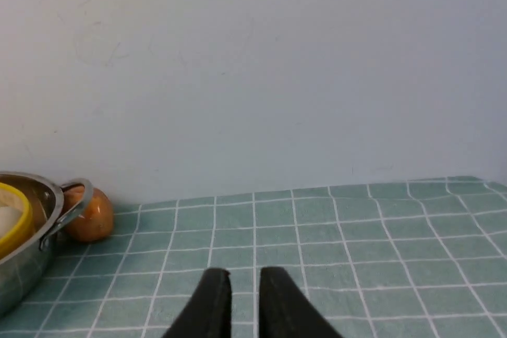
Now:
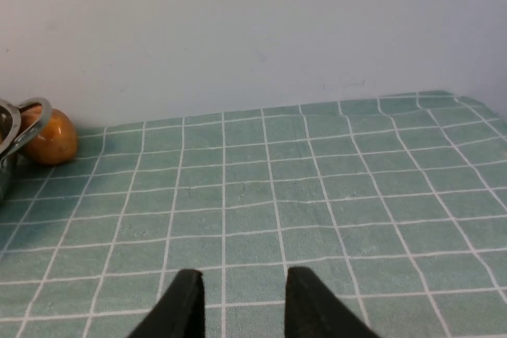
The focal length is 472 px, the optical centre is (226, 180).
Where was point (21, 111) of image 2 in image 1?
[63, 190]
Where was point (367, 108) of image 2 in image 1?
[397, 192]
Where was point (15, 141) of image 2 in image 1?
[58, 221]
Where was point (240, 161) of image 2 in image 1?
[270, 243]
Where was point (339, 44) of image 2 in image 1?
[367, 131]
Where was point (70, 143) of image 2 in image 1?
[107, 221]
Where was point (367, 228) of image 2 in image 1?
[401, 321]
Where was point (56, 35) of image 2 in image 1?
[100, 120]
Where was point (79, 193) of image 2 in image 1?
[114, 271]
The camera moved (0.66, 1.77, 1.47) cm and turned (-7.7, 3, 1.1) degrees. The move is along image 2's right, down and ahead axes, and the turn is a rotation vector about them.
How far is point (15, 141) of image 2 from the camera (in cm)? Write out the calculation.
In image 1: (58, 221)
Lens distortion: small
Corrected for the turn = (58, 221) rotated by (7.7, -3, -1.1) degrees = (30, 161)
Parallax in y = 161 - 141 = 20 px
Pixels from centre = 161 - 180 = -19 px
Depth = (focal length * move down - pixels from centre * move ahead) / parallax = (472 * 1.77 - (-19) * 1.47) / 20 = (835.44 - (-27.93)) / 20 = 863.37 / 20 = 43.2 cm
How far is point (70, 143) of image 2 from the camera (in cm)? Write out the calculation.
In image 1: (107, 221)
Lens distortion: small
Corrected for the turn = (107, 221) rotated by (7.7, -3, -1.1) degrees = (81, 160)
Parallax in y = 160 - 143 = 17 px
Pixels from centre = 160 - 180 = -20 px
Depth = (focal length * move down - pixels from centre * move ahead) / parallax = (472 * 1.77 - (-20) * 1.47) / 17 = (835.44 - (-29.4)) / 17 = 864.84 / 17 = 50.9 cm
